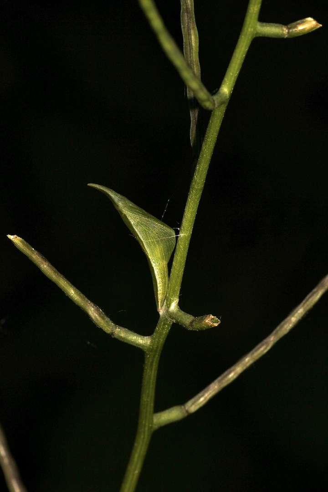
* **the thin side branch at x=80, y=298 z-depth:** 13.5 cm
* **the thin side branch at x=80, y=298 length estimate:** 2.8 cm
